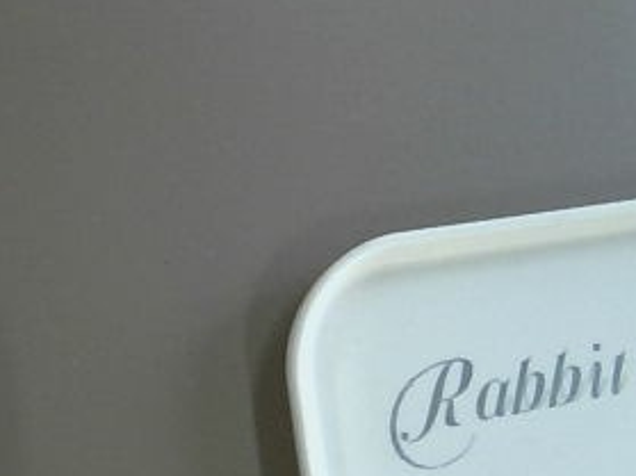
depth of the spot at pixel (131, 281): 0.267 meters
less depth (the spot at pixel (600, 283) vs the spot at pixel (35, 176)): The spot at pixel (35, 176)
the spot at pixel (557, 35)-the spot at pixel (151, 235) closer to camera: The spot at pixel (151, 235)
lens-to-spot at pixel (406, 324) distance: 0.291 meters
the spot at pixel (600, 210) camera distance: 0.309 meters
